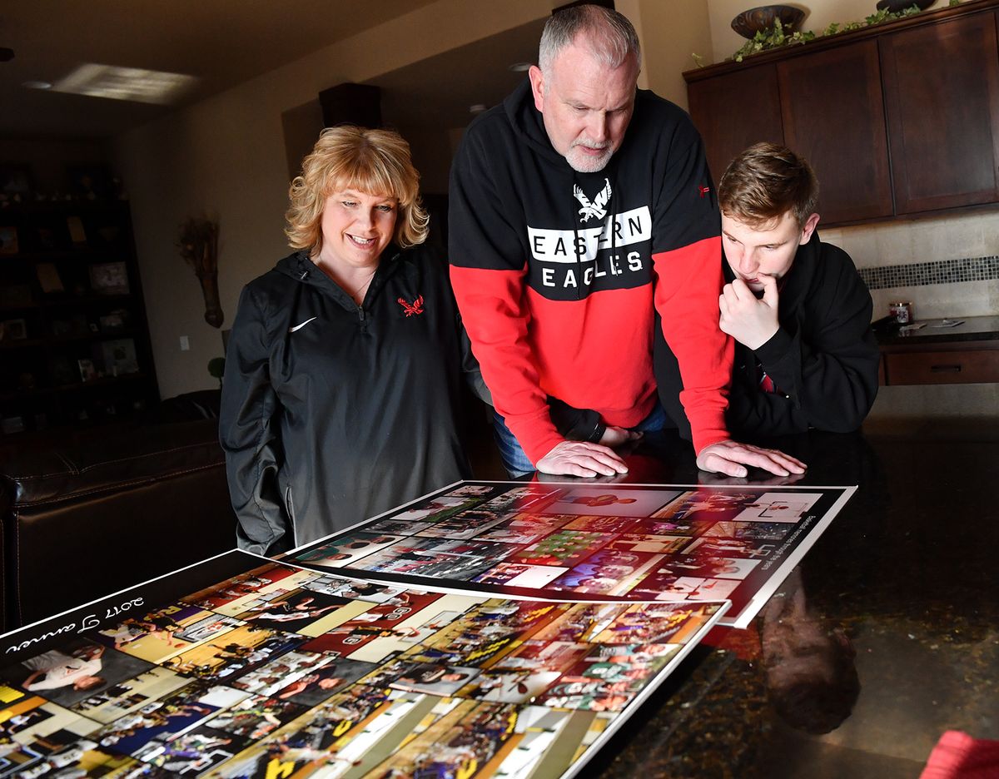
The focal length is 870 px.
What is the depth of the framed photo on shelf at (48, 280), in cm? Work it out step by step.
Opposite edges: (44, 263), (54, 293)
Real size: about 27.4 cm
Size in the image = sqrt((54 - 44)^2 + (293 - 263)^2) = 32 px
Distance from the camera = focal length * real size / size in the image = 870 * 27.4 / 32 = 744.9 cm
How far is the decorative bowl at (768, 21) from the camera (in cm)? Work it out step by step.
Opposite edges: (730, 25), (808, 14)
Real size: about 36.3 cm
Size in the image = sqrt((808 - 730)^2 + (25 - 14)^2) = 79 px
Distance from the camera = focal length * real size / size in the image = 870 * 36.3 / 79 = 399.8 cm
